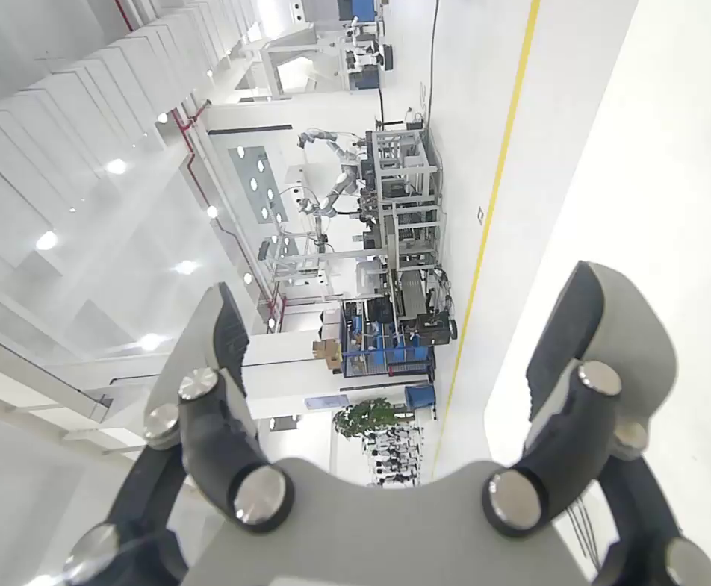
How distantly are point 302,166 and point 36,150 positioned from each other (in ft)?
12.228

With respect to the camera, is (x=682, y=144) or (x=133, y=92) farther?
(x=133, y=92)

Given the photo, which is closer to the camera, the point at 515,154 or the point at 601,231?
the point at 601,231

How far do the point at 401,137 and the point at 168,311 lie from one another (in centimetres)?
467.5

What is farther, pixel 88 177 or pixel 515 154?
pixel 88 177

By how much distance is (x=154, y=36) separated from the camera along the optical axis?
378.1 cm

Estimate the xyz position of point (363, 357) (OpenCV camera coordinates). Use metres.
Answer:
(0.179, 1.057, 5.842)

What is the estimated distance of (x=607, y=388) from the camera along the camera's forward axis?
2.73 inches

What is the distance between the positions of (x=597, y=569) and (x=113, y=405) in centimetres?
646.5

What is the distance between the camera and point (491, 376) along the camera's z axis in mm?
2870

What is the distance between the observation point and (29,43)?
3301 millimetres

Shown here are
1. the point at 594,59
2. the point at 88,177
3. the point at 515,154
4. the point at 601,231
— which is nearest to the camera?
the point at 601,231

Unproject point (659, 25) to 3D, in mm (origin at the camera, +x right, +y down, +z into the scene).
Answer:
(225, -198, 204)

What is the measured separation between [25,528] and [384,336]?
4753 millimetres

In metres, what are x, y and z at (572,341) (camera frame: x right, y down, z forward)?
(0.058, 0.013, 0.084)

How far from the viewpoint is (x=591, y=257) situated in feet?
1.065

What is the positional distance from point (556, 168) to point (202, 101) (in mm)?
6094

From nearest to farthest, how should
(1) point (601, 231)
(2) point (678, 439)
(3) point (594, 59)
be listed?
1. (2) point (678, 439)
2. (1) point (601, 231)
3. (3) point (594, 59)

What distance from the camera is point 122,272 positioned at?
5034 millimetres

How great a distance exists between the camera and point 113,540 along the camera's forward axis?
0.231ft

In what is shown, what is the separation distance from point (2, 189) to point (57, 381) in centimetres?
281.0

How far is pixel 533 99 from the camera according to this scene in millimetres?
1637

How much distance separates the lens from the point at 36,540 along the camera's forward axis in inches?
178.42
